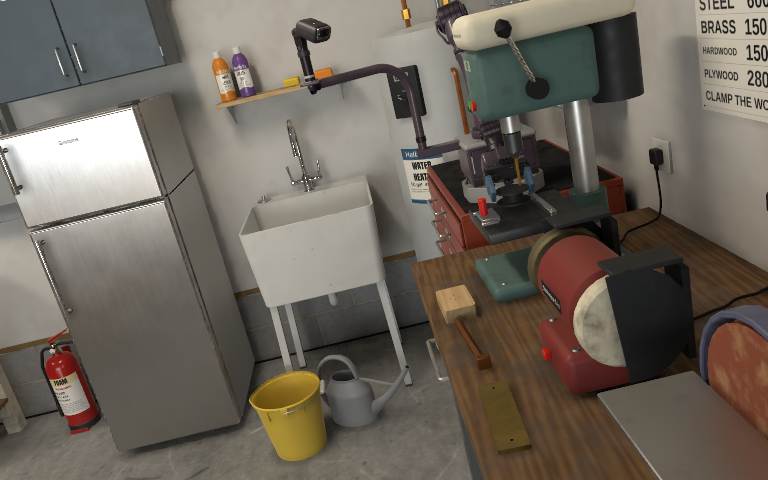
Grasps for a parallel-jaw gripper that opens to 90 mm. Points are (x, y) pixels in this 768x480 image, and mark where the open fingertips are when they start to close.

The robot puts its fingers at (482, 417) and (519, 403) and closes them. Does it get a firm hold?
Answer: Yes

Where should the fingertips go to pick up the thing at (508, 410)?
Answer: [[481, 420], [524, 411]]

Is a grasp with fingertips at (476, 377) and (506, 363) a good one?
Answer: No

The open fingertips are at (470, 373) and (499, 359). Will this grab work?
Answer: Yes

